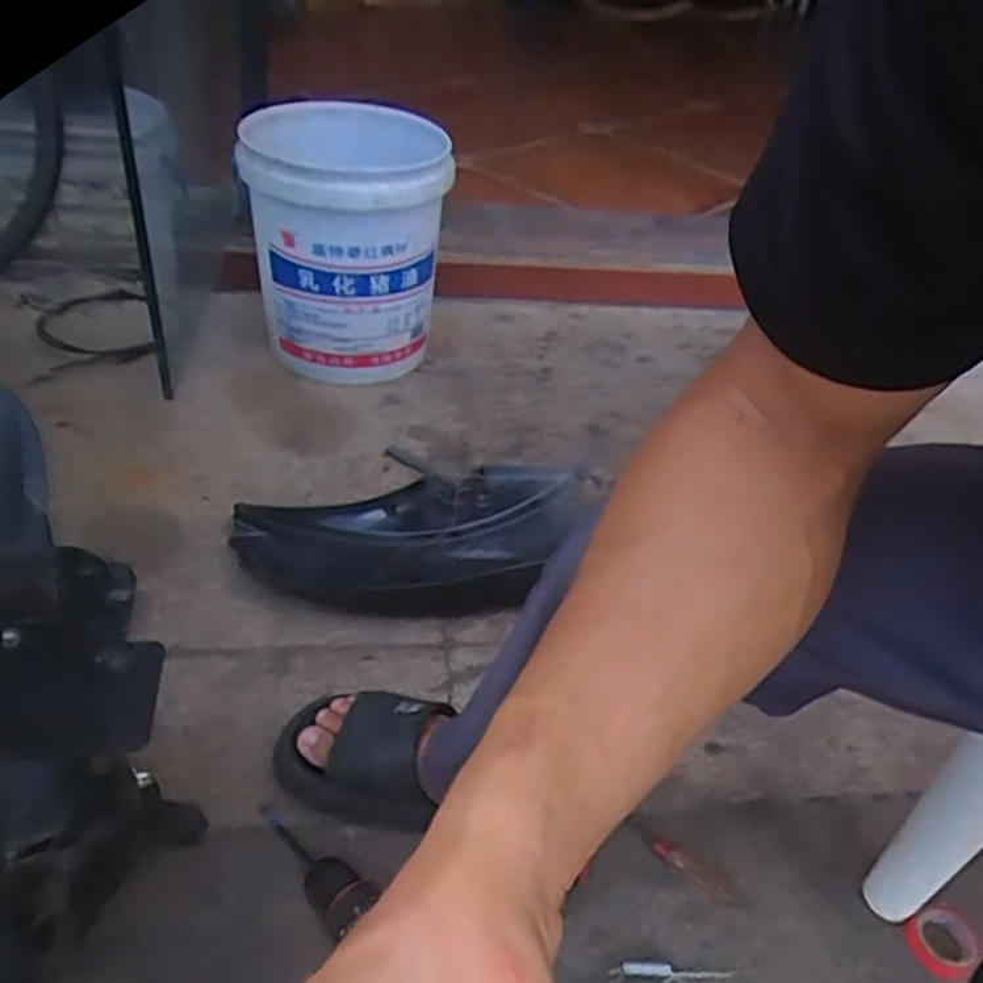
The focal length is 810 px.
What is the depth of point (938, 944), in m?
0.675
